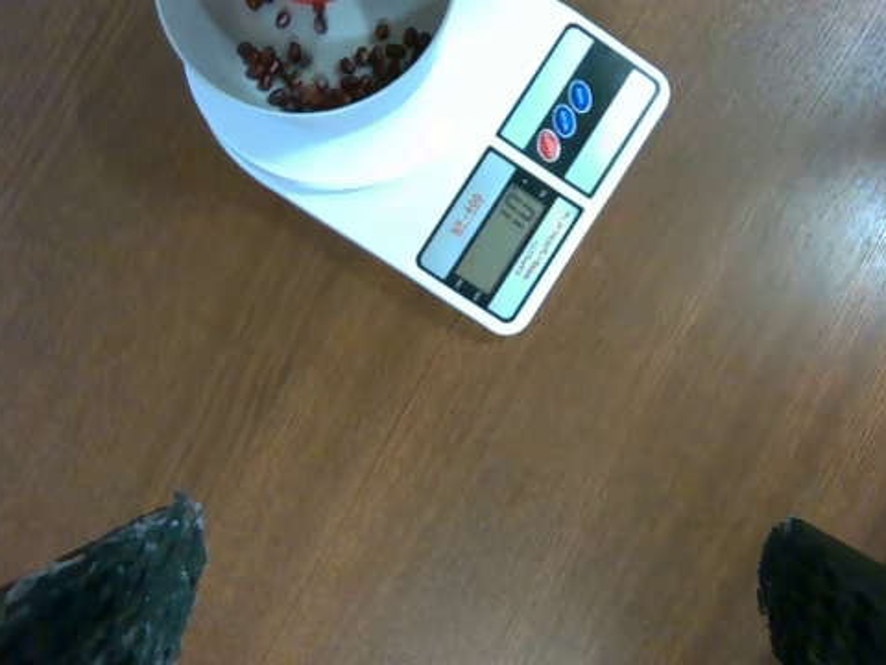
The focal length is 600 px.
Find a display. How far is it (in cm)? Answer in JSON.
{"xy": [517, 213], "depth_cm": 29.2}
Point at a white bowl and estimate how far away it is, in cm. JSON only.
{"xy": [209, 26], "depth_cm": 25.0}
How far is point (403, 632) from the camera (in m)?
0.30
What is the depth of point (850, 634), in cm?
7.7
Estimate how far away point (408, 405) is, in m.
0.31
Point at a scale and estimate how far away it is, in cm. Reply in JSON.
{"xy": [497, 157], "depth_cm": 29.0}
